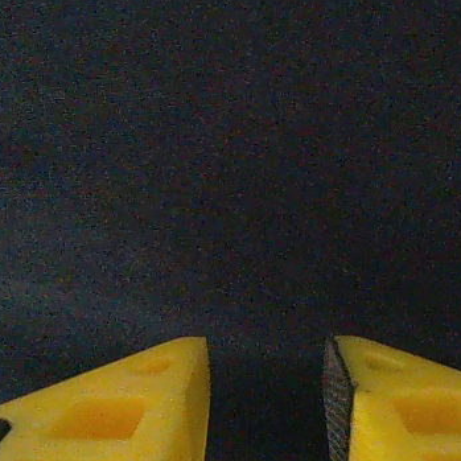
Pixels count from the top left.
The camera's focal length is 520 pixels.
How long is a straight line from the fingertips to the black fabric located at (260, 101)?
Around 1.9 inches to the black fabric located at (260, 101).
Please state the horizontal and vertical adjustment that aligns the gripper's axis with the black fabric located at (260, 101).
To line the gripper up with the black fabric located at (260, 101) in its own frame, it should move 0.1 inches to the left and 1.6 inches up.
